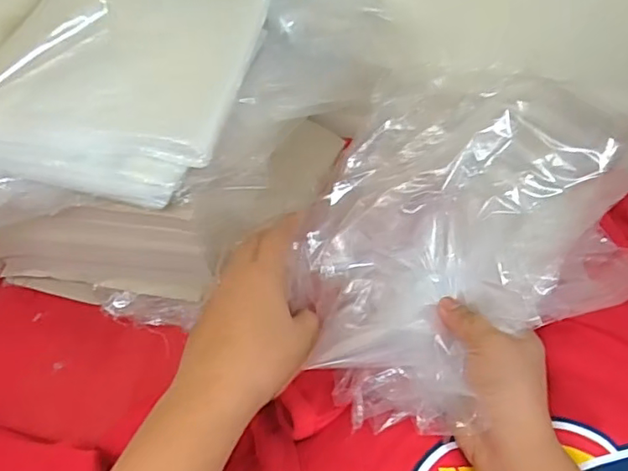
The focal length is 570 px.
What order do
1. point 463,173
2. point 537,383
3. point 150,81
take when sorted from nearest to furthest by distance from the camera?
point 537,383 < point 463,173 < point 150,81

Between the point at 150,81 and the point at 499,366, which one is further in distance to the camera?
the point at 150,81

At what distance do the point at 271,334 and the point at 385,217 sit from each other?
0.17m

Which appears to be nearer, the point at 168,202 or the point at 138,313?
the point at 168,202

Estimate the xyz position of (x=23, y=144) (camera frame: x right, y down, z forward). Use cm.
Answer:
(-22.2, -7.0, 45.3)

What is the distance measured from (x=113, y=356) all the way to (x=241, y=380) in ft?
0.71

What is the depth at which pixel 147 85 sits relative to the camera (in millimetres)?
475

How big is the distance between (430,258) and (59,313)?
1.145ft

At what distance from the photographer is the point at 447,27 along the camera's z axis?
1.864 ft

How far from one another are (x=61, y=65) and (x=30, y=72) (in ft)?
0.08

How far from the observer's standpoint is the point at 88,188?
441mm

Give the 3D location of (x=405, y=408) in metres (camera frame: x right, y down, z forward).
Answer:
(0.065, 0.122, 0.396)

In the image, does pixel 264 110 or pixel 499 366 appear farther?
pixel 264 110

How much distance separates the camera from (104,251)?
19.33 inches

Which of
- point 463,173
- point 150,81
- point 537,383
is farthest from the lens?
point 150,81

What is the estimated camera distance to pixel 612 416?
400 mm

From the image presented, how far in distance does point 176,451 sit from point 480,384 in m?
0.20

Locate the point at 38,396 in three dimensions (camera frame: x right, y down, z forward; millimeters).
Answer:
(-228, 135, 490)

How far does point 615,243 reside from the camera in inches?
18.77

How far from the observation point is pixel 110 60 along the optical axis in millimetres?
484

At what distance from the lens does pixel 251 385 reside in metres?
0.35

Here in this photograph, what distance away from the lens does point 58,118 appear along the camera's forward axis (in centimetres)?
46.0

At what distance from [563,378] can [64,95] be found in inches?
17.70
